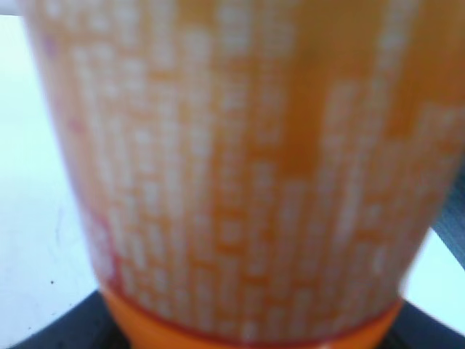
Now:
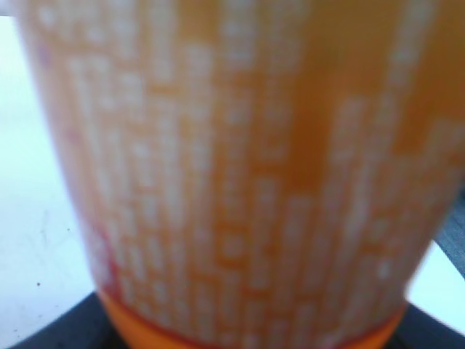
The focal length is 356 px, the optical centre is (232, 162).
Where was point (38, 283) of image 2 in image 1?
[52, 282]
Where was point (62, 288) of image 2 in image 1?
[75, 286]
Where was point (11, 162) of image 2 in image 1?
[26, 161]
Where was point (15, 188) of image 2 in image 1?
[30, 187]
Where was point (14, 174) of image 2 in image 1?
[29, 173]
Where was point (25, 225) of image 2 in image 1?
[40, 224]
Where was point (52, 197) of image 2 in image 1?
[66, 196]
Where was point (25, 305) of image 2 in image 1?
[39, 303]
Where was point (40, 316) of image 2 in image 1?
[54, 314]
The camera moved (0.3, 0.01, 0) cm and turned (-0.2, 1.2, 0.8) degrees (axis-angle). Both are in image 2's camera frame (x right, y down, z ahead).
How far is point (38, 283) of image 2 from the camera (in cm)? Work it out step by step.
Match in image 1: (52, 282)
Lens distortion: small
With the camera's turn undone = (52, 282) rotated by (0.2, -1.2, -0.8) degrees = (44, 284)
Shift in x = 44 - 38 = 6 px, too small to triangulate
Depth by eye: about 15.9 cm
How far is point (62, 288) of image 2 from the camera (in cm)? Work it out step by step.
Match in image 1: (75, 286)
Lens distortion: small
With the camera's turn undone = (75, 286) rotated by (0.2, -1.2, -0.8) degrees = (68, 288)
Shift in x = 68 - 62 = 6 px, too small to triangulate
Depth by eye: about 15.7 cm
